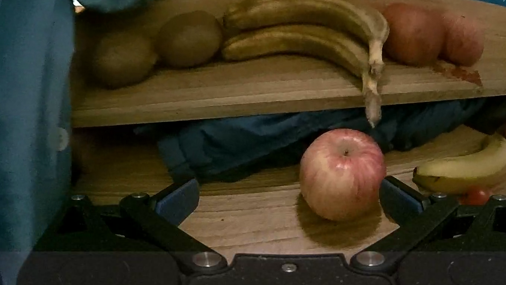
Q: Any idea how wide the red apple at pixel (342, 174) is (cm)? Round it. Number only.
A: 6
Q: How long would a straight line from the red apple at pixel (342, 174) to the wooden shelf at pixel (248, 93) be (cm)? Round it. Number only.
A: 10
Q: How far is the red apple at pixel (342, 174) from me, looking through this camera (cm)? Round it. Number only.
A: 17
